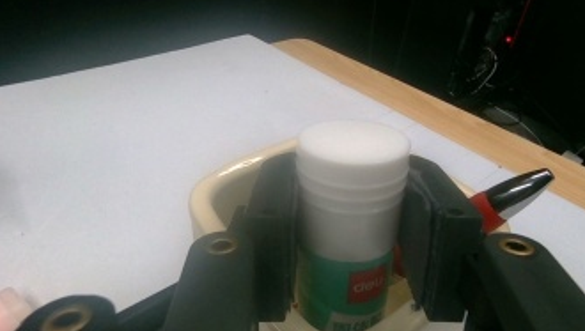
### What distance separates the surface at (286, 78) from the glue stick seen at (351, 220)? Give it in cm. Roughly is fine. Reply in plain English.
Straight-line distance, the surface at (286, 78) to the glue stick seen at (351, 220): 38cm.

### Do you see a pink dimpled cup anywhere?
No.

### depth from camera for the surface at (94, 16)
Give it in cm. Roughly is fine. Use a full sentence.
The distance between the lens and the surface at (94, 16) is 73cm.

